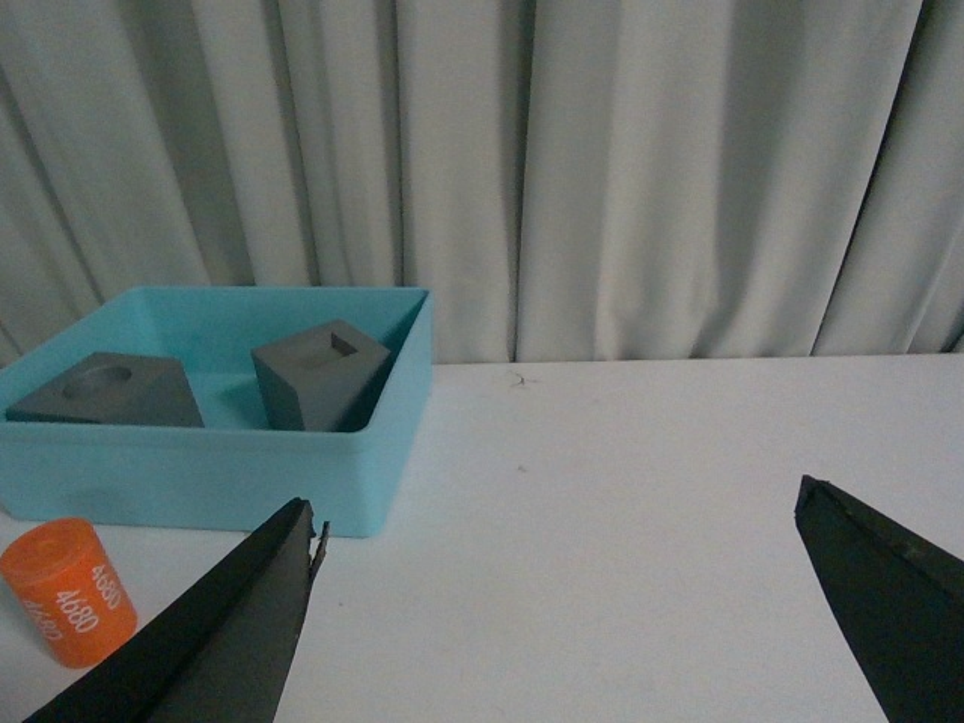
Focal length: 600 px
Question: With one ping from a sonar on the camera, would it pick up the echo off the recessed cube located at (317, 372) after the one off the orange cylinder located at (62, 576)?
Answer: yes

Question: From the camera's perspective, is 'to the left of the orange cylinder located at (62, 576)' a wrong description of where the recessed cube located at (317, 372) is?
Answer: yes

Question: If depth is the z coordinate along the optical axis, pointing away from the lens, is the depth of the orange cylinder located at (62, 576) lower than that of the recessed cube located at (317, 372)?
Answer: yes

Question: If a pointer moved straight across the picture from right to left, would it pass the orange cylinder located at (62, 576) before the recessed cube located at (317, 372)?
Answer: no

